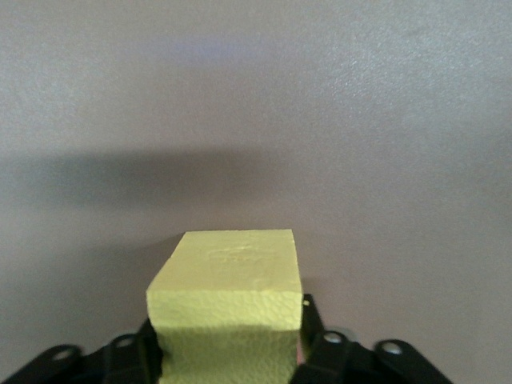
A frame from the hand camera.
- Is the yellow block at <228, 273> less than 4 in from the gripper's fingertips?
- Yes
